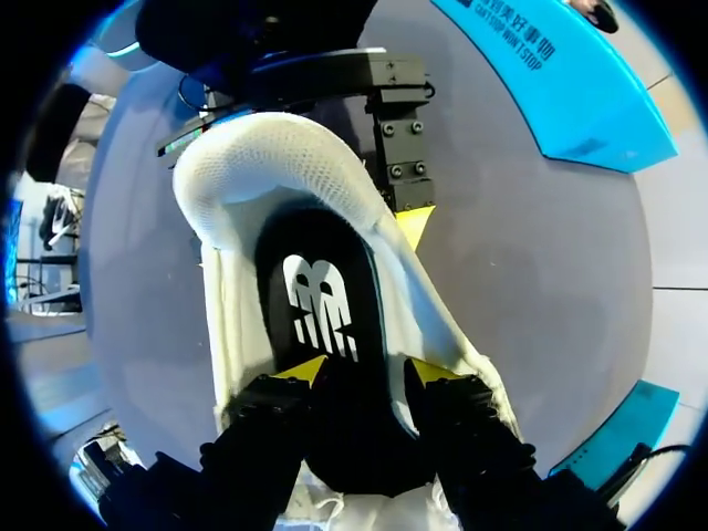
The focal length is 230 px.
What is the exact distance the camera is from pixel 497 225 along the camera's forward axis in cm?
15.9

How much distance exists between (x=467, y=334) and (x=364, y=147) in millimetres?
158

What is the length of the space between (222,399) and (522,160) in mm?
266

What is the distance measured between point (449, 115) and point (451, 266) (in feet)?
0.432

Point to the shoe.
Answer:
(253, 176)

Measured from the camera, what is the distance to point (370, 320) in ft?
0.368

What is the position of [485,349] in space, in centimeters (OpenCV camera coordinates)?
(8.9, 5.9, 15.6)

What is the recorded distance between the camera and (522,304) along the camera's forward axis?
0.519 feet

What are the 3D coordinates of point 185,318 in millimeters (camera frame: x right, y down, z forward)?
(-152, 38, 147)

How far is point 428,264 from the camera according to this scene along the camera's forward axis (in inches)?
6.13

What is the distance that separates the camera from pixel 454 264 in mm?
156

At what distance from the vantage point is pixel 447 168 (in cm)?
15.8

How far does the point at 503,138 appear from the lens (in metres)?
0.162

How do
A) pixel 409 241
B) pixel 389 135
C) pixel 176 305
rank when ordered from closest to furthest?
1. pixel 389 135
2. pixel 409 241
3. pixel 176 305

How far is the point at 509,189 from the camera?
160 mm

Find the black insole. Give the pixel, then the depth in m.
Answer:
[320, 299], 0.115 m

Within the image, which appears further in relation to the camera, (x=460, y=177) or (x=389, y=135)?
(x=460, y=177)

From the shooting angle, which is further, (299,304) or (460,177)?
(460,177)

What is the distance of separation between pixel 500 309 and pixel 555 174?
15.6cm
